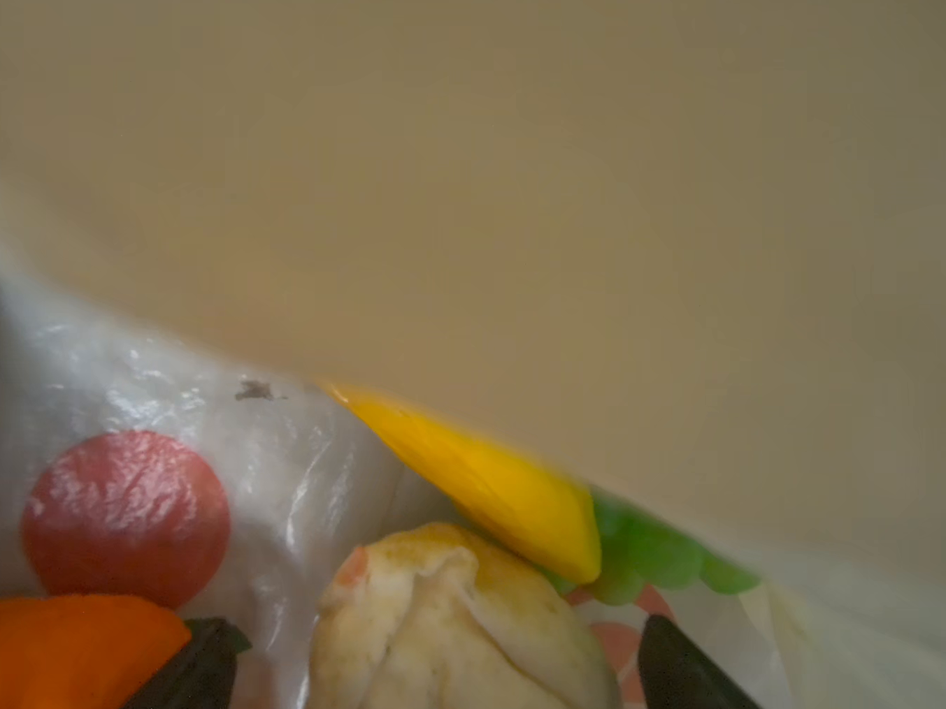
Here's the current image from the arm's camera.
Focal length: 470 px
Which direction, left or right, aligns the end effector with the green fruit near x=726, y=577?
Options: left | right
right
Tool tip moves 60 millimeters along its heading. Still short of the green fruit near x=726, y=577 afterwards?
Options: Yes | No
No
